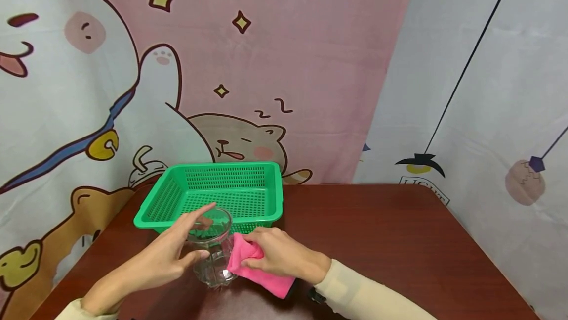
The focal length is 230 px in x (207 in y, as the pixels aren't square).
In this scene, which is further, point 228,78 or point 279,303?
point 228,78

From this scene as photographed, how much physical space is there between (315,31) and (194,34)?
273 mm

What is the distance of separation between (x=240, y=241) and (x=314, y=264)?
0.542ft

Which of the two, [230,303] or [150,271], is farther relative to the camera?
[230,303]

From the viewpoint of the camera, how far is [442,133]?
69.4 centimetres

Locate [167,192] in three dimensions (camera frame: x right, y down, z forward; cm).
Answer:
(-33.9, 10.6, 68.5)

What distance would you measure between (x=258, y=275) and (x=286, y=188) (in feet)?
1.232

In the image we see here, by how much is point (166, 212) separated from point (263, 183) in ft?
0.974

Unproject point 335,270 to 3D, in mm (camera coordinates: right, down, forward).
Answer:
(88, 209, 393)

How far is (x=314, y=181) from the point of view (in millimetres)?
815

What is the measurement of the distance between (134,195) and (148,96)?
1.217 feet

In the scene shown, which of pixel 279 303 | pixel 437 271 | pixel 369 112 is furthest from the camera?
pixel 369 112

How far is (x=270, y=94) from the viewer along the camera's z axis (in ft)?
2.003

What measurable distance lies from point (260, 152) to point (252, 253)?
0.358 m

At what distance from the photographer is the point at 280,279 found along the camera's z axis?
44.7 cm

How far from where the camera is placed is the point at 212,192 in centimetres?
77.4

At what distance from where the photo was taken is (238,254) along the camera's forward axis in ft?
1.552

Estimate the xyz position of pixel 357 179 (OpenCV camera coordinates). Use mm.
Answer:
(262, 77, 824)

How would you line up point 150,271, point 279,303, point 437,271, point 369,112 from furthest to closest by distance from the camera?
point 369,112, point 437,271, point 279,303, point 150,271

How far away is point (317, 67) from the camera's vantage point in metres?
0.561

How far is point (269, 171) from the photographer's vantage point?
0.759 metres

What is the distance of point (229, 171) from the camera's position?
0.756 m

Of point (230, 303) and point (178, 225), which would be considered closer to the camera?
point (178, 225)
